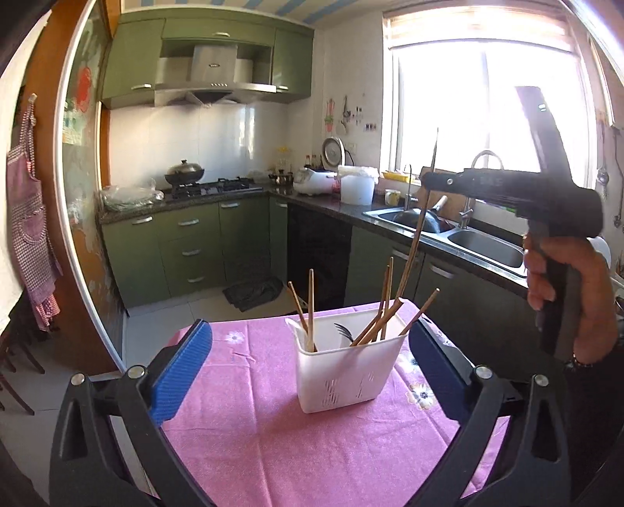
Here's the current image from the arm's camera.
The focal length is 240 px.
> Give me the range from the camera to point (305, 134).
2036 mm
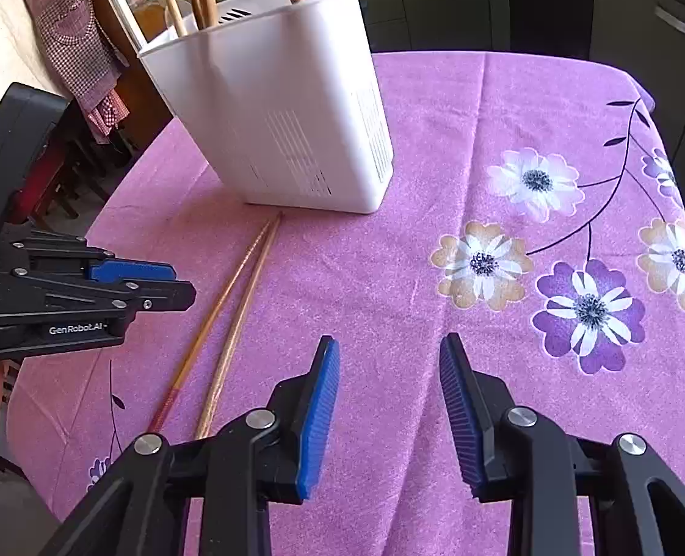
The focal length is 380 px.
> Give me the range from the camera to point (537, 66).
322 mm
